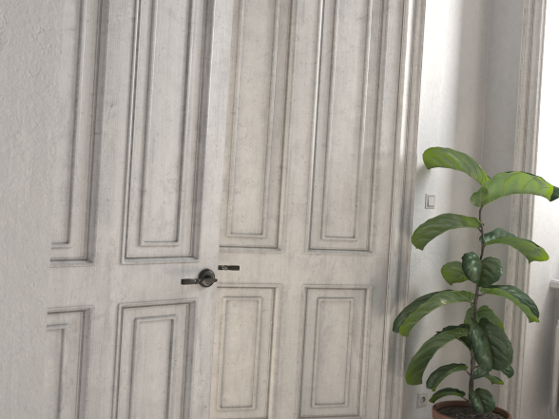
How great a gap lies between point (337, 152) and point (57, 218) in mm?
1586

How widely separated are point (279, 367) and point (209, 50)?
1631mm

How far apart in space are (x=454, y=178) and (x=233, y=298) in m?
1.43

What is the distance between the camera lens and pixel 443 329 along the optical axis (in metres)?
4.42

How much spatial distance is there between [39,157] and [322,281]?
1698 mm

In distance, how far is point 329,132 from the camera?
4.24 m

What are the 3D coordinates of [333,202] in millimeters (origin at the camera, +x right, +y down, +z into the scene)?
(273, -35, 4280)

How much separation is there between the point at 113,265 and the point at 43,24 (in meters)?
0.96

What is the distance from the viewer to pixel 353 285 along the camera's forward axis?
4.31m

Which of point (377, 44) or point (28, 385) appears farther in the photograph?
point (377, 44)

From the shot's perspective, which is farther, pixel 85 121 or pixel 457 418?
pixel 457 418

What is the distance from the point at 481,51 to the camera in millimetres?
4727

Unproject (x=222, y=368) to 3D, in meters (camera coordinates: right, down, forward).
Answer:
(-0.28, 0.78, 4.17)

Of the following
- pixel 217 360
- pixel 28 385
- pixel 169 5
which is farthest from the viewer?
pixel 217 360

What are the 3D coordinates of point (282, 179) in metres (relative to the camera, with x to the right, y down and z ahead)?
(0.02, -0.15, 4.19)

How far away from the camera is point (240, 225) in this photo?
4.15 meters

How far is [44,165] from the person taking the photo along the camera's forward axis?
3110mm

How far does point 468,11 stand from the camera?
15.2 feet

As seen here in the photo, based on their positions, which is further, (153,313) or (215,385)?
(215,385)

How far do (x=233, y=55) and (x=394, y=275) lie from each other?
1394mm

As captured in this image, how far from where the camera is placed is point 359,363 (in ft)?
14.4

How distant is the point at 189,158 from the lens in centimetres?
357

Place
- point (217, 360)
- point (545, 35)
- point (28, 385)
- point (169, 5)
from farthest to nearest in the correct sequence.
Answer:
point (545, 35) → point (217, 360) → point (169, 5) → point (28, 385)
